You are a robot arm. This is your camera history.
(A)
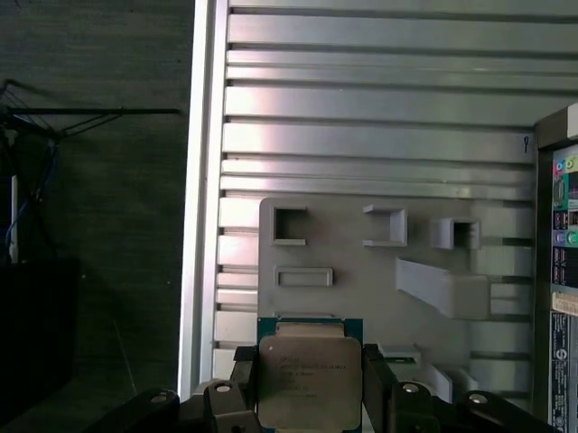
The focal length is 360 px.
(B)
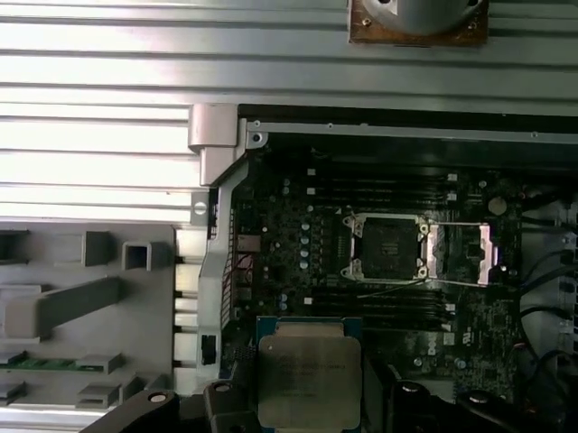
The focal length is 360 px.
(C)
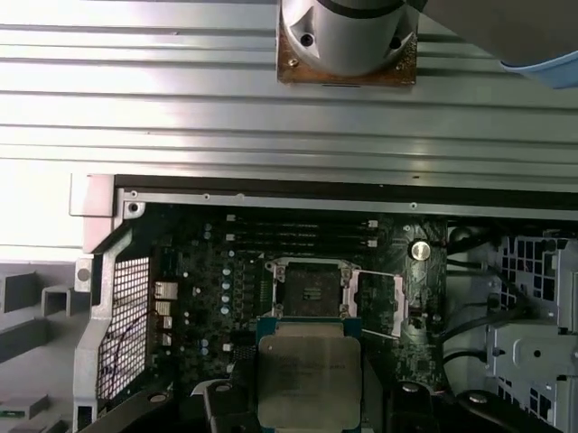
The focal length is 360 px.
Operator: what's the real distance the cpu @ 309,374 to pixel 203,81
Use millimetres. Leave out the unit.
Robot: 367
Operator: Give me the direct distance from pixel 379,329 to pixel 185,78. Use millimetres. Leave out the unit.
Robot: 358
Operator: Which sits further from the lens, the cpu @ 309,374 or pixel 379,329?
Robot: pixel 379,329
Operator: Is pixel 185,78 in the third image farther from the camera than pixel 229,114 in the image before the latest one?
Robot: Yes
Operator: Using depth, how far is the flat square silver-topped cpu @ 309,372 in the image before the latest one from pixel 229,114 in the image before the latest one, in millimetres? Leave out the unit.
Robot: 172
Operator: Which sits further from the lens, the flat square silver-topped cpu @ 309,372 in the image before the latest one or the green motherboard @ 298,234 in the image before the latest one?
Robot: green motherboard
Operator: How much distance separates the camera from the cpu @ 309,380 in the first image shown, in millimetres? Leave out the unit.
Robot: 148
